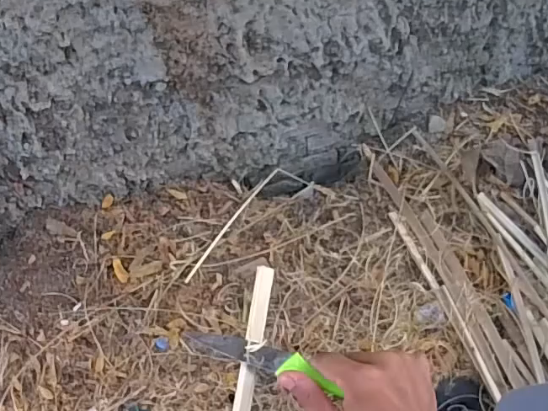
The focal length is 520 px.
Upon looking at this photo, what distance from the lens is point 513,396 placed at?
638 millimetres

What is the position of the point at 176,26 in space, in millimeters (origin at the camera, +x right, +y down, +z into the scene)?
(-153, -301, 819)

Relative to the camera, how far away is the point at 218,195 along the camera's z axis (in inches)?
42.70

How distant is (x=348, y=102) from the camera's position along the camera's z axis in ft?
3.45

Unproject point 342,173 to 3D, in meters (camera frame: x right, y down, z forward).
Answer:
(0.160, -0.076, 1.205)

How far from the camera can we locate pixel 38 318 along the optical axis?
92.7cm

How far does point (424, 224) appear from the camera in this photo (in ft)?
3.20

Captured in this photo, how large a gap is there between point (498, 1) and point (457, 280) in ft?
1.85

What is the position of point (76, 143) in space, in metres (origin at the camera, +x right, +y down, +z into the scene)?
(-0.371, -0.125, 0.937)

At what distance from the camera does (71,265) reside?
98.3 cm

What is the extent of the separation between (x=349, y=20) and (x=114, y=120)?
1.533 feet

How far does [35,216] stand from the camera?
40.15 inches

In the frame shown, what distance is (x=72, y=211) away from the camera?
1.03 metres

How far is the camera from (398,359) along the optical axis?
0.37 meters
